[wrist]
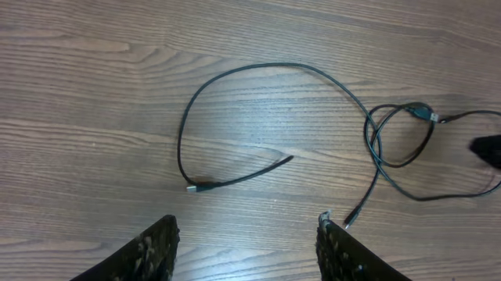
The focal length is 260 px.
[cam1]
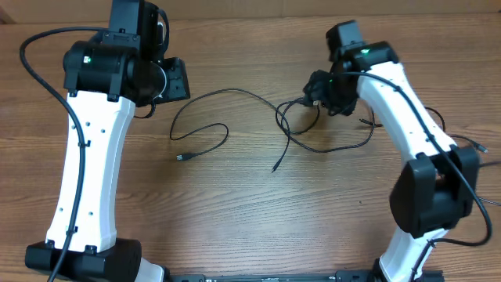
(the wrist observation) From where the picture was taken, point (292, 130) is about 390 millimeters away.
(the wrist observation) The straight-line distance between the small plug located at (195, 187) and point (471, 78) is 494 millimeters.
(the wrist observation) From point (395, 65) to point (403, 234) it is 282 millimeters.
